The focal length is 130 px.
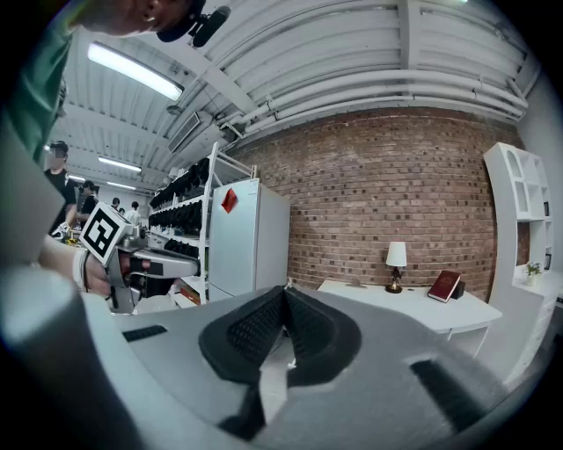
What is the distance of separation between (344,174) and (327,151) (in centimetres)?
32.6

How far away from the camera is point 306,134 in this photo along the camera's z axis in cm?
141.6

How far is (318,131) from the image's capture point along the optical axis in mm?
1340

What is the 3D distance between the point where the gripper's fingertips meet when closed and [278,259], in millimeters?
1060

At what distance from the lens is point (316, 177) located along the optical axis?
1307 mm

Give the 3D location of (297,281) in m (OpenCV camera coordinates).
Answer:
(0.146, 0.621, 1.285)

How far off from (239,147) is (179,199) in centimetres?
127.0

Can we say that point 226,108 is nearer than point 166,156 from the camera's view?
Yes

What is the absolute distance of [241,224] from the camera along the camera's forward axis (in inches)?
34.94

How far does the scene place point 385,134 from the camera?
38.31 inches

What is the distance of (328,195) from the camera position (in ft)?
4.034

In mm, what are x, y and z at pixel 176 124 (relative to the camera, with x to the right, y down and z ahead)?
(-1895, -1717, 1642)

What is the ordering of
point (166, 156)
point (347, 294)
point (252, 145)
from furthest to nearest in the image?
point (166, 156) → point (252, 145) → point (347, 294)

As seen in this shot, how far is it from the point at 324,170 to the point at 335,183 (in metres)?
0.183

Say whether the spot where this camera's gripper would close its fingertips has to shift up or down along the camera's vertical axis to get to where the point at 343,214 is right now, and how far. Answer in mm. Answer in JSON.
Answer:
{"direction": "up", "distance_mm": 119}

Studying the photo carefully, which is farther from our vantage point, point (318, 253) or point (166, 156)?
point (166, 156)

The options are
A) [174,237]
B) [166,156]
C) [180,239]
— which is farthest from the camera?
[166,156]

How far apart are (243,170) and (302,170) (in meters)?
0.696

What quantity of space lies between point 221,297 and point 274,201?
2.941 feet

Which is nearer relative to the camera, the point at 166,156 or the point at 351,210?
the point at 351,210

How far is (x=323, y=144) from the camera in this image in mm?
1299

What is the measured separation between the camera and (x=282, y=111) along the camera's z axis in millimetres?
1277

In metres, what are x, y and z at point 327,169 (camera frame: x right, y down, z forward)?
(0.446, -0.528, 1.254)

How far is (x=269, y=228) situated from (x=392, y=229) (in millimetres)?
1018

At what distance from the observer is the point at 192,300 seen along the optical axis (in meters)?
1.406

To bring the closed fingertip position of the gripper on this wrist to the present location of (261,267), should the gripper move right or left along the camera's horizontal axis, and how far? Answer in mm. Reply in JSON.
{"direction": "left", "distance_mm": 149}

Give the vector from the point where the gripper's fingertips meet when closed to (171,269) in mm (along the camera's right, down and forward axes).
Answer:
(-166, 21, 55)
